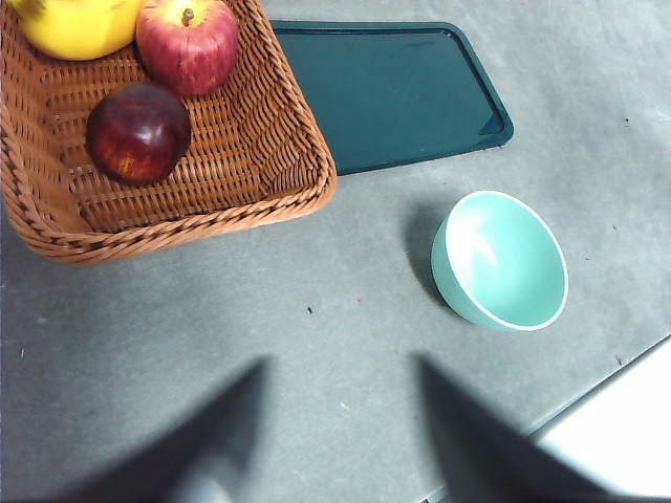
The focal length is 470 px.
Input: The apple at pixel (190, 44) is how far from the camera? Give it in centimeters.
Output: 32.2 centimeters, roughly.
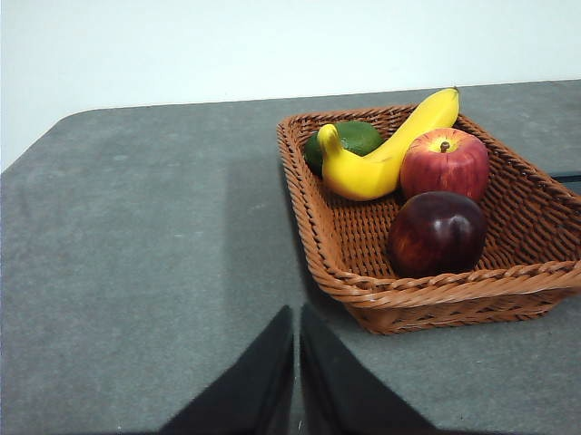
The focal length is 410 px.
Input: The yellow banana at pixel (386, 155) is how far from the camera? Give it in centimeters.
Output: 37.1 centimeters, roughly.
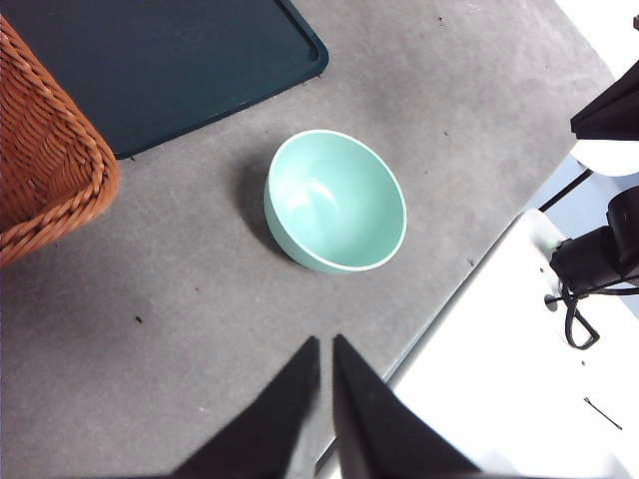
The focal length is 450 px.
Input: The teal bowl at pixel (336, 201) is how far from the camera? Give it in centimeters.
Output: 41.2 centimeters, roughly.
